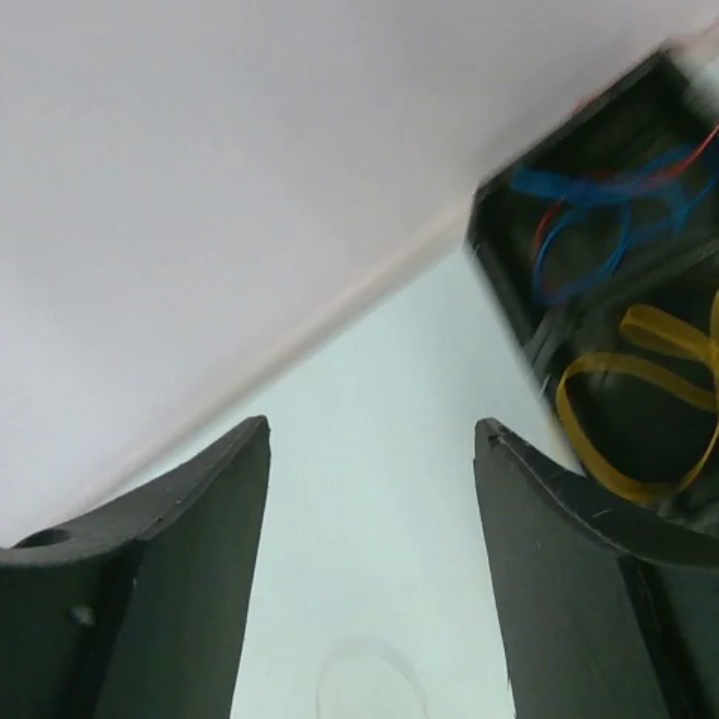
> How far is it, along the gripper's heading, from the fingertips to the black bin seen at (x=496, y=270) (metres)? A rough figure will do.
0.24 m.
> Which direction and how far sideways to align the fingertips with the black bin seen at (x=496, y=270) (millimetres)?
Right: 89 mm.
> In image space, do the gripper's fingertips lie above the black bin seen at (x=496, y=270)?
No.
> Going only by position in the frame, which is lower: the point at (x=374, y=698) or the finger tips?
The point at (x=374, y=698).
